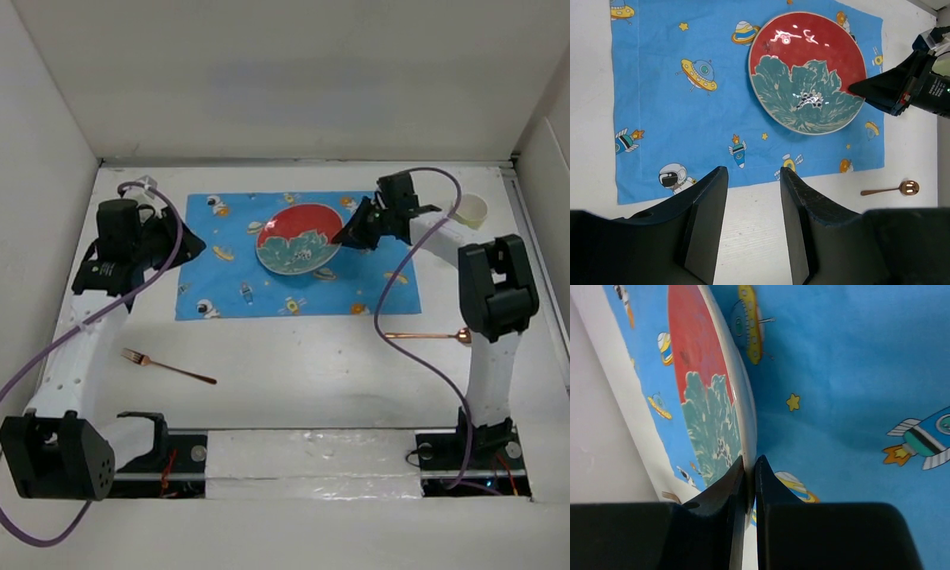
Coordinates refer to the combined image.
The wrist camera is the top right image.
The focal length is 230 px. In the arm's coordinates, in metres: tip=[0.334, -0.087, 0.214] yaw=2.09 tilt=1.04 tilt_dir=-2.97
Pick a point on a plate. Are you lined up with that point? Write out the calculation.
Plate: at (807, 71)
Spot straight below the gripper: (685, 165)
Error right in the picture ≈ 0.205 m
Error up in the picture ≈ 0.163 m
Picture right, in the arm's axes = (cos(yaw), sin(yaw)) = (cos(2.09), sin(2.09)) = (-0.496, 0.868)
Picture up, in the arm's axes = (-sin(yaw), cos(yaw)) = (-0.868, -0.496)
Move = error right · picture right + error up · picture up = 0.205 · (-0.496, 0.868) + 0.163 · (-0.868, -0.496) = (-0.243, 0.097) m
New position = tip + move = (0.334, -0.087) + (-0.243, 0.097) = (0.091, 0.010) m
Length of the move = √((-0.243)² + 0.097²) = 0.262 m
Lined up (within 0.02 m)? 0.262 ≥ 0.02, so no
